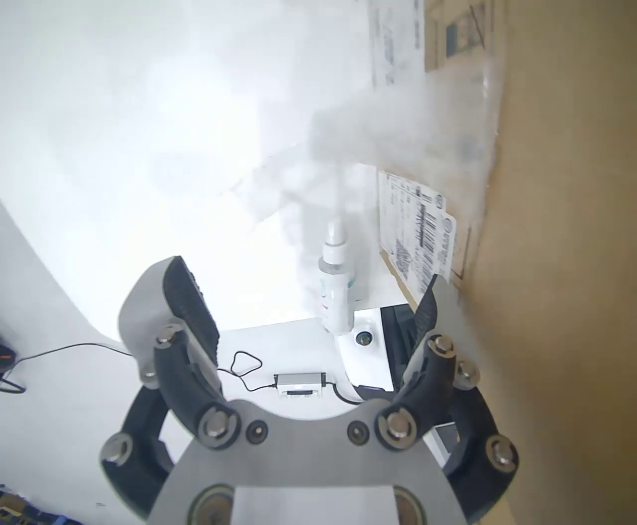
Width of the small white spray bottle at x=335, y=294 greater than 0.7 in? Yes.
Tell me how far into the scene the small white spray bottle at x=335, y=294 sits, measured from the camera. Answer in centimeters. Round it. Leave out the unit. 25
